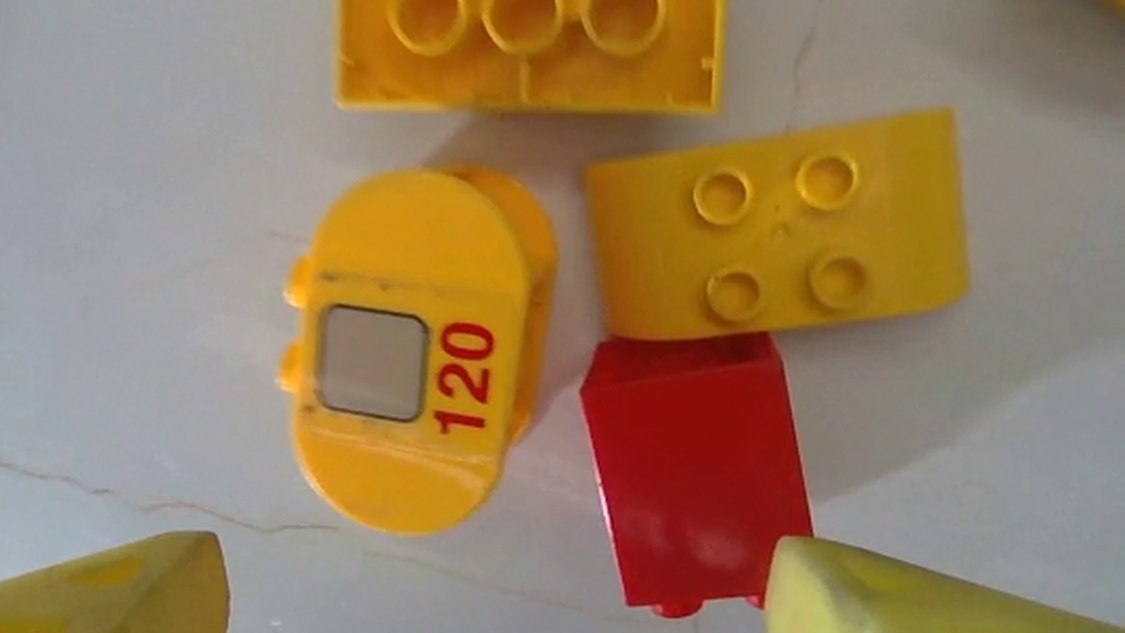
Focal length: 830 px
For the curved yellow brick near (780, 223) to be kept by the crop, which half of the frame should be trimmed off, right or left? Format: JSON
Answer: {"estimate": "left"}
To centre the curved yellow brick near (780, 223) in the shot, which way should the camera pan, left or right? Format: JSON
Answer: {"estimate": "right"}
